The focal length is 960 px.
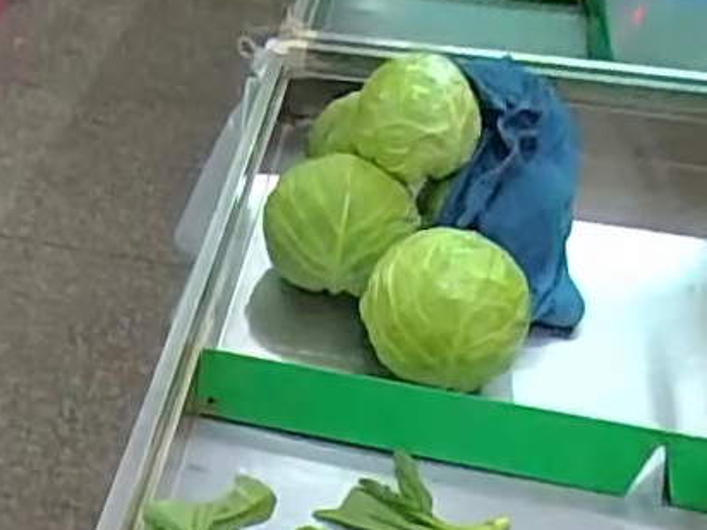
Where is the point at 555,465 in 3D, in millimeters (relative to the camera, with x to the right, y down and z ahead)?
(157, 160, 802)

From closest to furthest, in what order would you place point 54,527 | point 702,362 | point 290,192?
point 290,192 < point 702,362 < point 54,527

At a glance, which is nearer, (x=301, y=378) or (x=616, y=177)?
(x=301, y=378)

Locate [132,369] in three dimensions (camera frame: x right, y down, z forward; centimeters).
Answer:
(-39.3, 18.8, 168.0)

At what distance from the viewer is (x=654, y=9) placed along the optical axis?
1398 millimetres

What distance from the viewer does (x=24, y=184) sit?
2101 millimetres

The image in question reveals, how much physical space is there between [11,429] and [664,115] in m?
1.120

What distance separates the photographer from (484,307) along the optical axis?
0.794 metres

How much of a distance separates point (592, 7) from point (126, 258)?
975 millimetres

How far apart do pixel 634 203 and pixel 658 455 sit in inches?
14.20

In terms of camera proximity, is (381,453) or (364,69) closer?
(381,453)

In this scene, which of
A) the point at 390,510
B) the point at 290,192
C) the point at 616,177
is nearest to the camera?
the point at 390,510

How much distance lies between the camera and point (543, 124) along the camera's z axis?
0.911 m

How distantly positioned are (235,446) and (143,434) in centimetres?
14.5

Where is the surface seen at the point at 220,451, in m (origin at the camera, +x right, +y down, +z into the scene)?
(-0.111, 0.157, 0.795)

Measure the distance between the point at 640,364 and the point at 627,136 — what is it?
34.1 cm

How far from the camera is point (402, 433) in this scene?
0.805m

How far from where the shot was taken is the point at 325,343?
36.55 inches

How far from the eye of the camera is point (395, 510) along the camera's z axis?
766 millimetres

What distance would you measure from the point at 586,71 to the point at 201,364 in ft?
1.808

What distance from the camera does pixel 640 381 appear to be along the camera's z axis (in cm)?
130.5

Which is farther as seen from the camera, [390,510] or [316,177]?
[316,177]

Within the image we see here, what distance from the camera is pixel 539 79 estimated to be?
1042 mm
